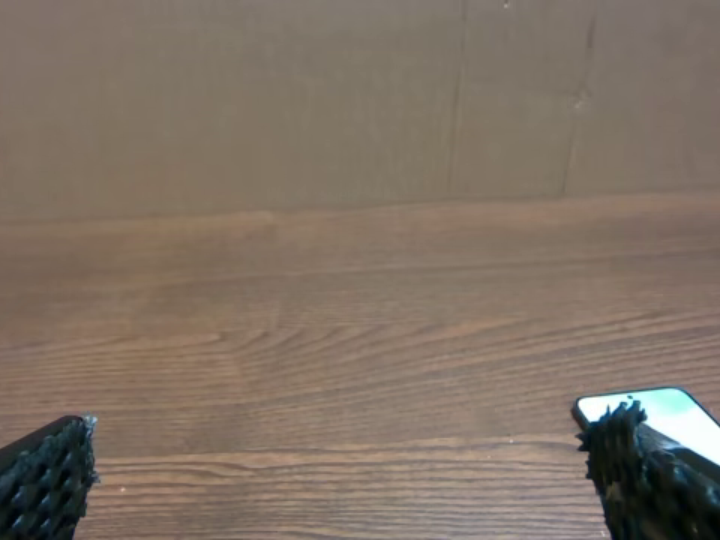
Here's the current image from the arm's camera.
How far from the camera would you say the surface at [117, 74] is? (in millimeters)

The surface at [117, 74] lies at roughly 521 millimeters from the camera.

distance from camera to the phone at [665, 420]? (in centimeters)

In this image, the depth of the phone at [665, 420] is roughly 30.3 centimeters.

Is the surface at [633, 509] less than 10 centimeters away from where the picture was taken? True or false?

true

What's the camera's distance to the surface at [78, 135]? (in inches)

Relative to the camera, the surface at [78, 135] sits at a depth of 21.5 inches.

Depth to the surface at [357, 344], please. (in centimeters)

The surface at [357, 344] appears at a camera distance of 38.3 centimeters.

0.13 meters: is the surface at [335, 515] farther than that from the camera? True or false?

true

